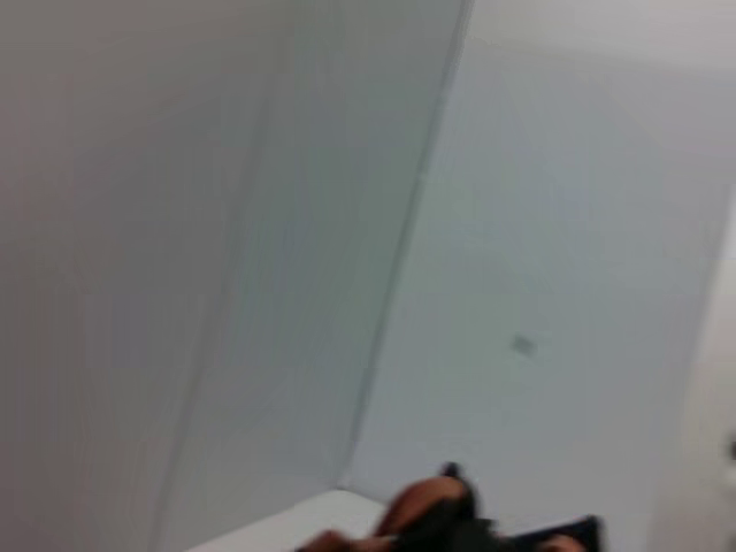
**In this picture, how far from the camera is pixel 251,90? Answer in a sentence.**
It's 63.1 cm away.

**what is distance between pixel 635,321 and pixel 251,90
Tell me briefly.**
roughly 56.1 cm

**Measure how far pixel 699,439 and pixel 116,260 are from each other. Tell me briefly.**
145.0 cm

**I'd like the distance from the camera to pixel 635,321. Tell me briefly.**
About 89.0 cm from the camera.

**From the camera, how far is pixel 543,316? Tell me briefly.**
Somewhere near 93.3 cm.

